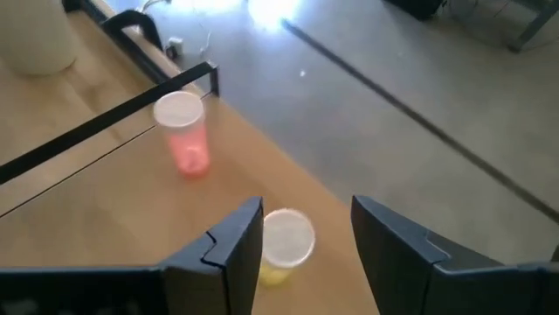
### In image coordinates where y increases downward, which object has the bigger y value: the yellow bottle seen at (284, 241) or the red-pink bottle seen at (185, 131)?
the yellow bottle

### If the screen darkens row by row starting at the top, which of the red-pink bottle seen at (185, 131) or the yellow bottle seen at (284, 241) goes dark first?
the red-pink bottle

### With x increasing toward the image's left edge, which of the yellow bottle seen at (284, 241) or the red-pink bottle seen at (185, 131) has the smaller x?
the yellow bottle

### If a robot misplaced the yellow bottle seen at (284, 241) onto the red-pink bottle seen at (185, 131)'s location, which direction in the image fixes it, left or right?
right

